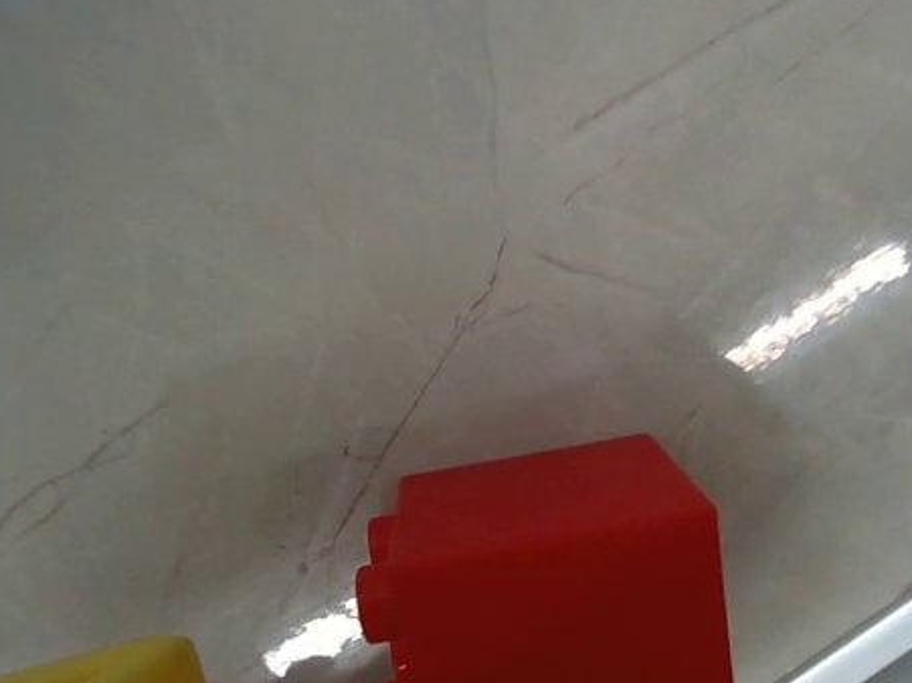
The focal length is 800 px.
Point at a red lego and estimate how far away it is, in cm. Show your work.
Position in the image: (542, 589)
Edges: (393, 645), (720, 577)
Span in the image = sqrt((720 - 393)^2 + (645 - 577)^2) = 334 px
Physical span ≈ 3.9 cm
Distance = focal length * physical span / span in the image = 800 * 3.9 / 334 = 9.3 cm
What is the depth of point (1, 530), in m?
0.110
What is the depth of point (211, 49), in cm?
10.2
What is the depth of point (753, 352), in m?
0.122
